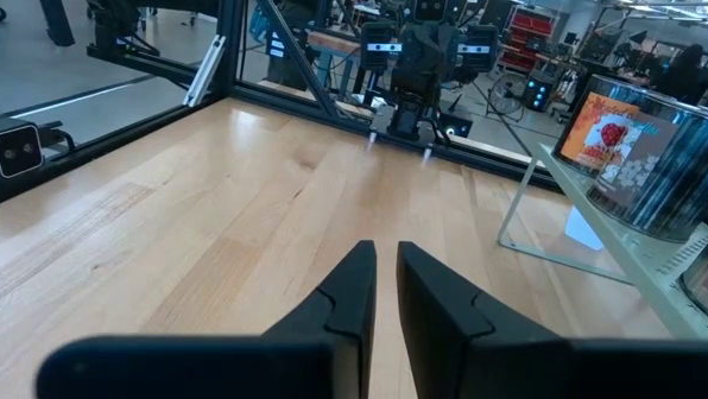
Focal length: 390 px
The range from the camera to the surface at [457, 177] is 67 cm.
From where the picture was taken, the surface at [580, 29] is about 388 cm away.
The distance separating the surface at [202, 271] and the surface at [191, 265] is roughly 1 cm.
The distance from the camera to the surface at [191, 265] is 33 cm.
